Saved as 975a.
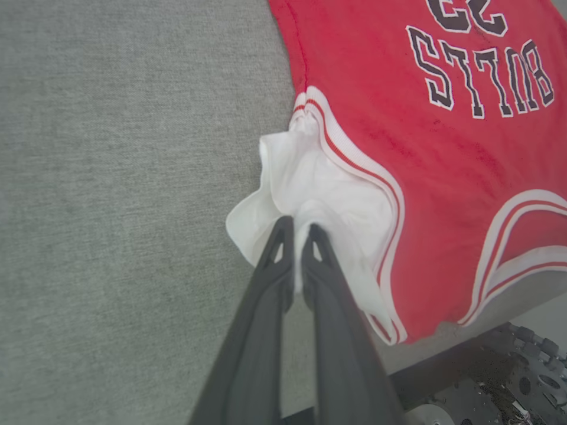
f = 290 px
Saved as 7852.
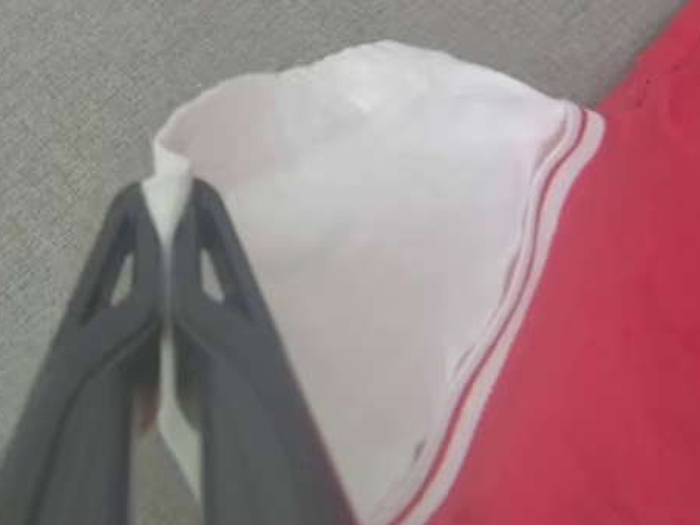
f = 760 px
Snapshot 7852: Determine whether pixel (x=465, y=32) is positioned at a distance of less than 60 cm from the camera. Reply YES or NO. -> YES.
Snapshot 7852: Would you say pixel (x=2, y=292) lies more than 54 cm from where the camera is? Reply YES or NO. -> NO.
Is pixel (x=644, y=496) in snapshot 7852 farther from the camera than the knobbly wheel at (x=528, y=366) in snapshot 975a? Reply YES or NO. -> NO.
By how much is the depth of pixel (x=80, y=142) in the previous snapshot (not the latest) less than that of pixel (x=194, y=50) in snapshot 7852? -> 11.8 cm.
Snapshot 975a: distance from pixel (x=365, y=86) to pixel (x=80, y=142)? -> ~16.5 cm.
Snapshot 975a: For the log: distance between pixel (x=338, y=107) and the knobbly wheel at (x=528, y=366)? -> ~52.4 cm.
